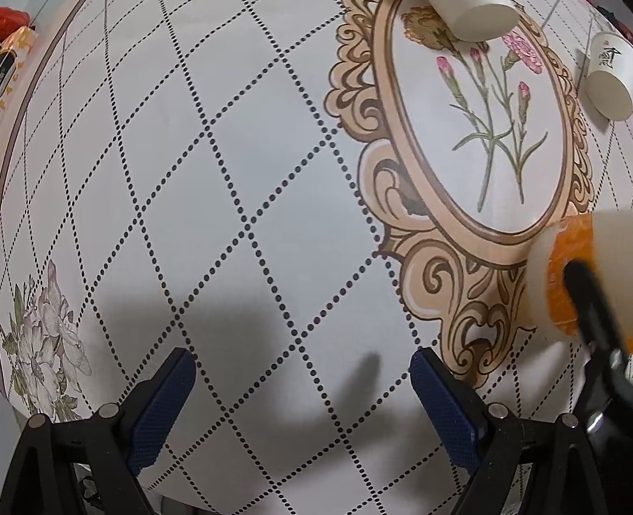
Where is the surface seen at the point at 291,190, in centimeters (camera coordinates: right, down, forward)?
(-1.7, -4.6, 19.3)

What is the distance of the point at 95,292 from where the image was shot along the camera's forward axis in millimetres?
192

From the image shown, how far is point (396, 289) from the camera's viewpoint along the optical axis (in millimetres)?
192

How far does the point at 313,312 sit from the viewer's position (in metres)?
0.192

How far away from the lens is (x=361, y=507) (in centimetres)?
19.0

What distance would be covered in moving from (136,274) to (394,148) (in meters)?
0.217

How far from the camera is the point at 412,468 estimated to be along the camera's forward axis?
191mm

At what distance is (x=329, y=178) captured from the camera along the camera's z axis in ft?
0.633

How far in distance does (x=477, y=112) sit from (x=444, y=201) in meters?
0.091

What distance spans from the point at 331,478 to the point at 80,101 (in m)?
0.440

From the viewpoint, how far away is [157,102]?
0.631ft

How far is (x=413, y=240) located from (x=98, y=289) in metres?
0.254

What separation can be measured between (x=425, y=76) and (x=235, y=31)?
0.559ft

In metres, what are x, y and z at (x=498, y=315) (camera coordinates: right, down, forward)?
(0.144, 0.044, 0.191)

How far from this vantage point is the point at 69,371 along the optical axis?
7.52 inches

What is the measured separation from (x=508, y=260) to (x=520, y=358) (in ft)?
0.285

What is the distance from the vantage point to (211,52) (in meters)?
0.192

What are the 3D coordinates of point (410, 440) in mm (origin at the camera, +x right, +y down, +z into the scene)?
(79, 147, 191)
